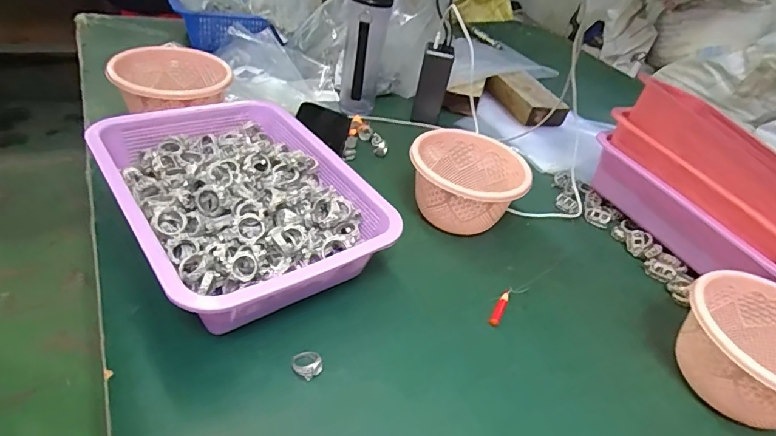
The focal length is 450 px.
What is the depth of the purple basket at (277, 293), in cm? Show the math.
Edges: (121, 114), (232, 331)
True span ~ 26.1 cm
Span in pixels = sqrt((232 - 121)**2 + (331 - 114)**2) = 244 px
Distance = focal length * true span / span in pixels = 450 * 26.1 / 244 = 48.1 cm
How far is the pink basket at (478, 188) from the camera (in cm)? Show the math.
Edges: (414, 181), (532, 181)
True span ~ 15.2 cm
Span in pixels = 532 - 414 = 118 px
Distance = focal length * true span / span in pixels = 450 * 15.2 / 118 = 58.0 cm
